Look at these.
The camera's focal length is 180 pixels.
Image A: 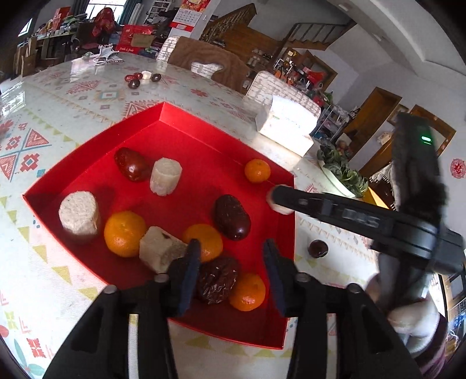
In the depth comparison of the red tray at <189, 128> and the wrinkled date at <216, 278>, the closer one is the wrinkled date.
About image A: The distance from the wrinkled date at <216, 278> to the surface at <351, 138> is 164.8 in.
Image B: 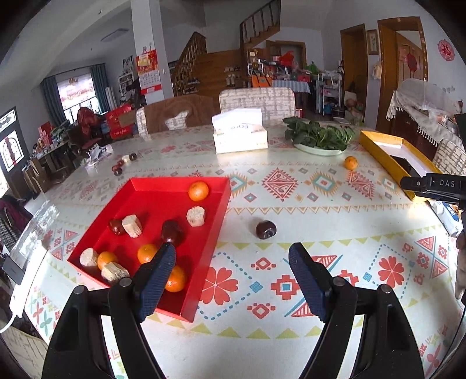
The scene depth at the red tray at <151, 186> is 14.2 in.
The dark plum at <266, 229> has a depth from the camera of 9.2 in.
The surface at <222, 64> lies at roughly 127.7 in from the camera.
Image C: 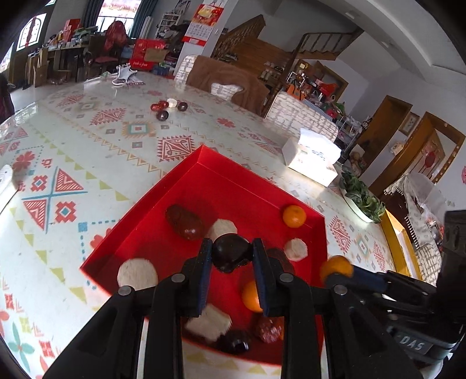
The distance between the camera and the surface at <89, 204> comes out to 6.4 in.
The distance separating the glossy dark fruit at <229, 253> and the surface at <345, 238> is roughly 13.2 in.
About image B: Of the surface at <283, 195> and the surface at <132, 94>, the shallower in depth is the surface at <283, 195>.
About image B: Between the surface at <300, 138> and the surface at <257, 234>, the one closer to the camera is the surface at <257, 234>.
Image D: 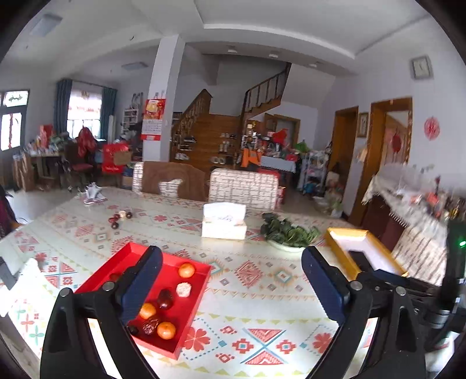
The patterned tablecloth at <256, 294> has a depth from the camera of 14.2 in.
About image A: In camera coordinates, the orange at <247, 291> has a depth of 4.8 in.
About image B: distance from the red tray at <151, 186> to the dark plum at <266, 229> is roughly 10.3 in
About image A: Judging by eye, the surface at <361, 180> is 17.4 in from the camera.
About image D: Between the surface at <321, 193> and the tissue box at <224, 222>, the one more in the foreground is the tissue box at <224, 222>.
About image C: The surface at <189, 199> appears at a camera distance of 9.0 in.
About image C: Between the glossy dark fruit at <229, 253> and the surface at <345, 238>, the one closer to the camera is the glossy dark fruit at <229, 253>.
